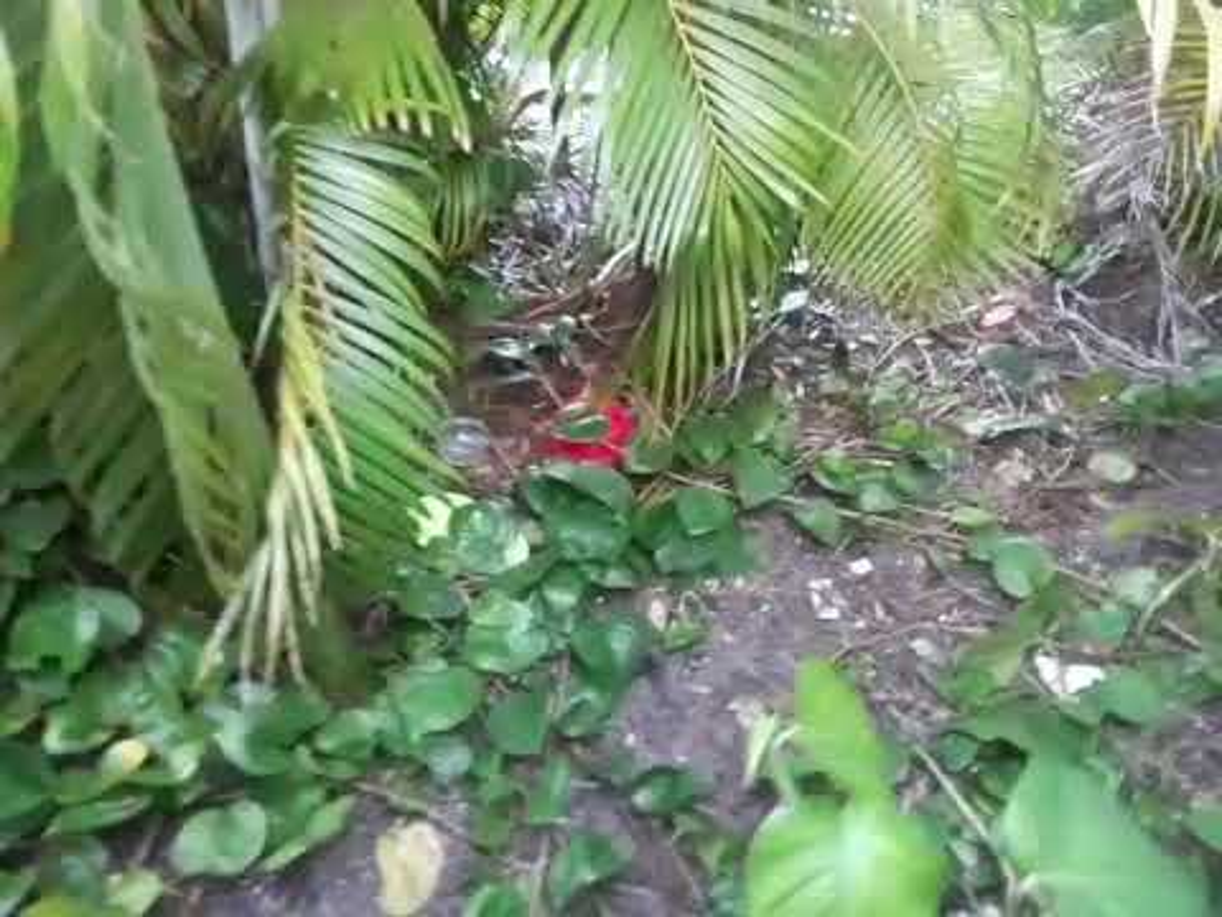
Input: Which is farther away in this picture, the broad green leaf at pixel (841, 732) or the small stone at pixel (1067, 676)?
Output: The small stone.
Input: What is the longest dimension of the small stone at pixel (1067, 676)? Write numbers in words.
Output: Six centimetres.
